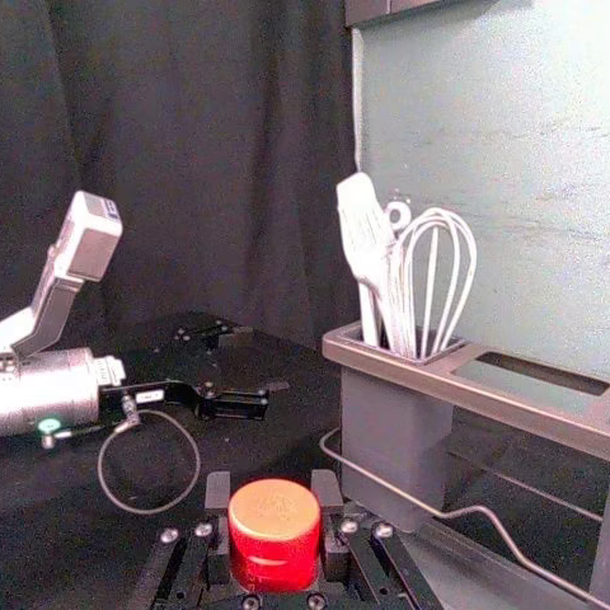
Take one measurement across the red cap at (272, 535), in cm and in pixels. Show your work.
True span ≈ 2.5 cm
Edges: (229, 535), (320, 535)
Span in pixels = 320 − 229 = 91 px
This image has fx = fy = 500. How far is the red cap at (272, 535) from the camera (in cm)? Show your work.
Distance from the camera = focal length × true span ÷ span in pixels = 500 × 2.5 ÷ 91 = 13.7 cm
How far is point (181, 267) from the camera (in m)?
0.89
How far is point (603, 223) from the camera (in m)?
0.67
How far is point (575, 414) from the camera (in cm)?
22.0
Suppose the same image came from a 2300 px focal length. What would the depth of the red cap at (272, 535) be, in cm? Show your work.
Distance from the camera = focal length × true span ÷ span in pixels = 2300 × 2.5 ÷ 91 = 63.2 cm
